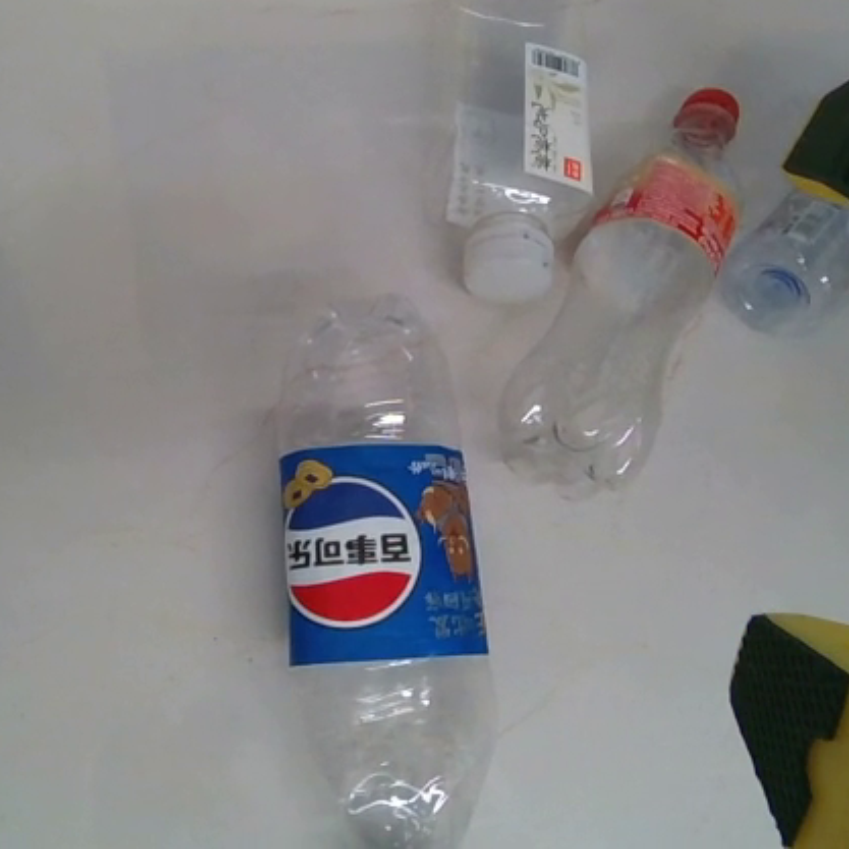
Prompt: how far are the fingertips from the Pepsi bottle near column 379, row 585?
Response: 18.9 centimetres

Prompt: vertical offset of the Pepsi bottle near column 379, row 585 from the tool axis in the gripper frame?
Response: down by 11.8 centimetres

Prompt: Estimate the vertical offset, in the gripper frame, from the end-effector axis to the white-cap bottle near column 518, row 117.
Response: up by 1.2 centimetres

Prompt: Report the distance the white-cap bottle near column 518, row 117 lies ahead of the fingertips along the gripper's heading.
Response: 32.2 centimetres

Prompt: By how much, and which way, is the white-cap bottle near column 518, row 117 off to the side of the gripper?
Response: right by 8.8 centimetres

